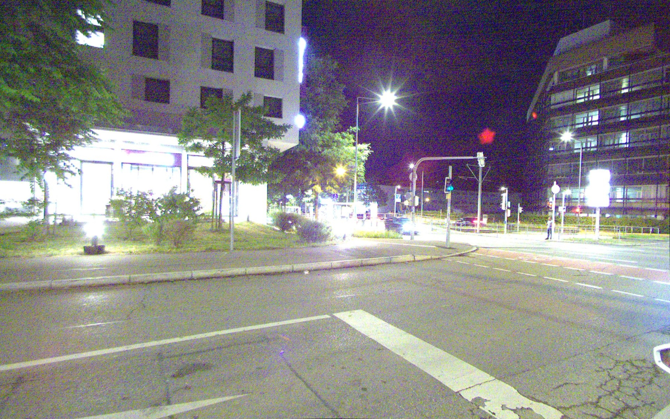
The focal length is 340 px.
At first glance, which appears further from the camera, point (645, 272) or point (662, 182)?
point (662, 182)

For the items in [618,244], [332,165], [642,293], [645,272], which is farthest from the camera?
[332,165]

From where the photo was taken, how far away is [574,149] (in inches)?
2178

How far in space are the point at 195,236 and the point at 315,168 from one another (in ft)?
63.4

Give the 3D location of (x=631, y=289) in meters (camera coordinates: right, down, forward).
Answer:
(5.91, 1.50, 6.91)

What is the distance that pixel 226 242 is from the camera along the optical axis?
1028 cm

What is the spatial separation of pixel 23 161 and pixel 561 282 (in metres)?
12.5

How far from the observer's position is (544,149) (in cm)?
5877

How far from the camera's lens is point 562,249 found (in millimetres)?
14985

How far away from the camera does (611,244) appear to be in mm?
18692

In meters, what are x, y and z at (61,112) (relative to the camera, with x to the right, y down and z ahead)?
(-7.95, -2.75, 9.88)

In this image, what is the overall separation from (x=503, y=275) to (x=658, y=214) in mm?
55750

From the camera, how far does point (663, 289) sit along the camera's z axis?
7.14 metres

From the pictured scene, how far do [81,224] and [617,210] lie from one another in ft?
211

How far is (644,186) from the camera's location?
4766cm

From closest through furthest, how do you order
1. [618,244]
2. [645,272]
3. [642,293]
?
[642,293]
[645,272]
[618,244]

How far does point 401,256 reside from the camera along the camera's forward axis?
10.3 metres

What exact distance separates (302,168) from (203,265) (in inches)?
960

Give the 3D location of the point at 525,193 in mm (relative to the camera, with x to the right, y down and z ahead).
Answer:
(43746, -4198, 79973)

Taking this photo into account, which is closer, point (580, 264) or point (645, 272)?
point (645, 272)

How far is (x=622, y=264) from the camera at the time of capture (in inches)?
413

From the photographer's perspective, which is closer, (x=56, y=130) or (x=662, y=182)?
(x=56, y=130)

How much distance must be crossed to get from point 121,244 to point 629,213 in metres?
57.4
